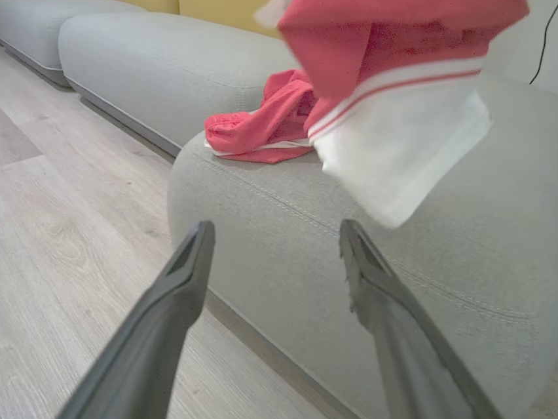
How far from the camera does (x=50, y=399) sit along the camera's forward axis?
509mm

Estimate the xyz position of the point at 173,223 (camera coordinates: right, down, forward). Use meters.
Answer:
(-0.184, 0.023, 0.563)

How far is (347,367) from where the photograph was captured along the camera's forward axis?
40.1 cm

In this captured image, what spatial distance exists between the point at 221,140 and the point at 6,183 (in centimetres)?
87.4

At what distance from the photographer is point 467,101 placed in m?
0.220

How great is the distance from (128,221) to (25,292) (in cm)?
26.5

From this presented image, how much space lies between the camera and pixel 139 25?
3.725ft

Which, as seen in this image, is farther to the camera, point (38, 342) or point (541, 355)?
point (38, 342)

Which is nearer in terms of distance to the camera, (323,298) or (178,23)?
(323,298)

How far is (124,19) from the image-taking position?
121.6 cm

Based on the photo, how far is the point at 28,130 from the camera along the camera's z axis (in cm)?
119.3

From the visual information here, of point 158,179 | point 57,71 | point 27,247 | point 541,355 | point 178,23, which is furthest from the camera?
point 57,71

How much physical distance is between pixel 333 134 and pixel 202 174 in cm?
27.2

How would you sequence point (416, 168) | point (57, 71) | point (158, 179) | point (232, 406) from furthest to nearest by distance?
1. point (57, 71)
2. point (158, 179)
3. point (232, 406)
4. point (416, 168)

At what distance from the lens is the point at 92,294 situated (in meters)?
0.664

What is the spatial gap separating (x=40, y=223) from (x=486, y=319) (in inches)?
37.78

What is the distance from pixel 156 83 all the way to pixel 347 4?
2.924 feet

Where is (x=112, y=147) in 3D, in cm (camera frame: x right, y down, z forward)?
(-60.1, -22.3, 114.4)

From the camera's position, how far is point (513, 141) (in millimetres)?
531

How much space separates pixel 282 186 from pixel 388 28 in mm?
247

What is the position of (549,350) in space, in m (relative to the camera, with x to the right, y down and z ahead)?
(0.258, 0.136, 0.298)

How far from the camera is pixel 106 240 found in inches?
30.98

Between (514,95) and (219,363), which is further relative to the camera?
(514,95)
